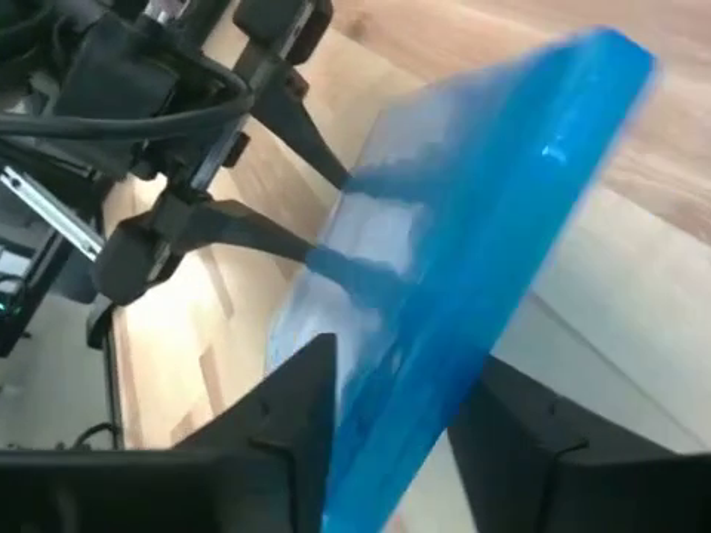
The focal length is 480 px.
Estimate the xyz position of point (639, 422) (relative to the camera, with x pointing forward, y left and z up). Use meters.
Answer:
(0.142, -0.083, -0.046)

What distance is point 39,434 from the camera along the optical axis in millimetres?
3045

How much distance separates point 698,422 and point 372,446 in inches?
3.95

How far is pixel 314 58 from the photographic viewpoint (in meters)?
0.358

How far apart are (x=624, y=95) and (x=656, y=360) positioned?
98 millimetres

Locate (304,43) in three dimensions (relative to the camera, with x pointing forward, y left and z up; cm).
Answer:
(24.7, 2.6, 11.4)

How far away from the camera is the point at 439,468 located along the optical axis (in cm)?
17.9

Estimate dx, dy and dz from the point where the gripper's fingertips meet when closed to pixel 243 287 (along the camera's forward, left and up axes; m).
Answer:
(0.204, 0.080, 0.005)

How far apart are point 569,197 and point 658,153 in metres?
0.111

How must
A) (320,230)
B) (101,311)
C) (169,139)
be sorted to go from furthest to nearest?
(101,311), (320,230), (169,139)

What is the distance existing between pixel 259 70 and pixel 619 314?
7.32 inches

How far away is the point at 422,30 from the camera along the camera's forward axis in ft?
0.920

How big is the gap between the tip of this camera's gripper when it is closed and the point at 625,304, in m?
0.092

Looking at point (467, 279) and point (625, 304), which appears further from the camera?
point (625, 304)

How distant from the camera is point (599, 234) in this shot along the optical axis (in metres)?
0.170

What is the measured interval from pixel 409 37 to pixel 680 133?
172 millimetres

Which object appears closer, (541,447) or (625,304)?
(541,447)

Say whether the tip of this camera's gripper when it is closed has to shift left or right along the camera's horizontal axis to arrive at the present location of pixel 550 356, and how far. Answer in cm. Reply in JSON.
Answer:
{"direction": "right", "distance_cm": 5.9}

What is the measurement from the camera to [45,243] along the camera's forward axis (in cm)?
65.6

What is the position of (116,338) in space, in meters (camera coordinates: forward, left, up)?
(0.425, 0.214, -0.064)

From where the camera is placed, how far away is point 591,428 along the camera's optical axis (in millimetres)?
66

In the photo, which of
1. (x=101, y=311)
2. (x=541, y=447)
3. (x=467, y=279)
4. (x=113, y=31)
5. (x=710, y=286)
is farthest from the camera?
(x=101, y=311)

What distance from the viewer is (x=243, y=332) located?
0.295 m

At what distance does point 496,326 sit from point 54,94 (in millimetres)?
205

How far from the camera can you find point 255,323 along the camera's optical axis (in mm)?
291

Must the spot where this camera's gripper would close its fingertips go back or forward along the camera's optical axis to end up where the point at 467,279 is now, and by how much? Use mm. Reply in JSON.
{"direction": "back", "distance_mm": 24}
